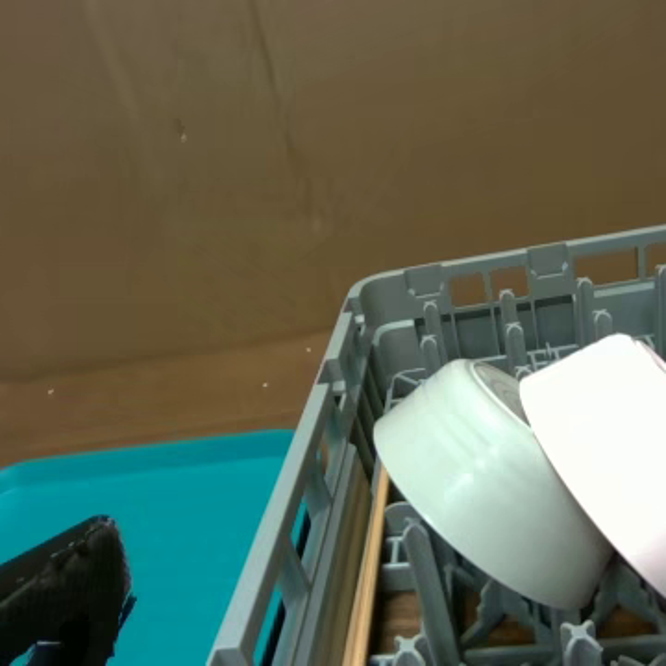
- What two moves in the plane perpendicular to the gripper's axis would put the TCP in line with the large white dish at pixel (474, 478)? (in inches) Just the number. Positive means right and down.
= (0.9, 2.8)
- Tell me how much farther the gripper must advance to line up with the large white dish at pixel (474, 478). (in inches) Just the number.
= 4.2
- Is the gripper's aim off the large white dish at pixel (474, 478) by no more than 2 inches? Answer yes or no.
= No
